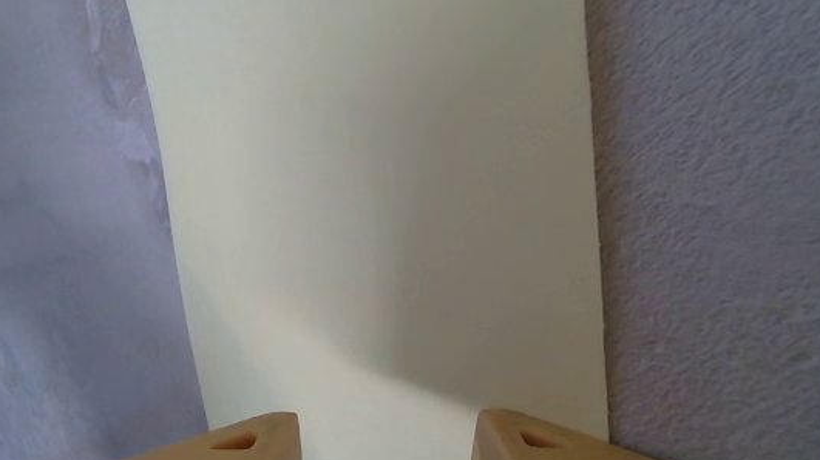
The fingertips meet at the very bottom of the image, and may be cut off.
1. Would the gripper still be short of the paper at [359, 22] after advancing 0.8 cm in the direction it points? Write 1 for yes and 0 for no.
1
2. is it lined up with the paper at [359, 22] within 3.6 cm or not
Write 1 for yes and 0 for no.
0
